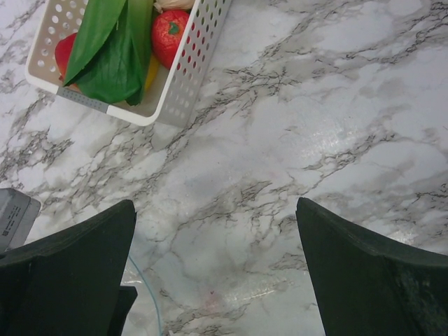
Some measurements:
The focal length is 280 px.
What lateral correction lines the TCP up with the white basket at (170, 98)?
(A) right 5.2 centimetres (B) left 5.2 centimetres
B

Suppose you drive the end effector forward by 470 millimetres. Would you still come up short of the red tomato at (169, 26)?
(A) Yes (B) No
B

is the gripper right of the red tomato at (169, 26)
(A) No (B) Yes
B

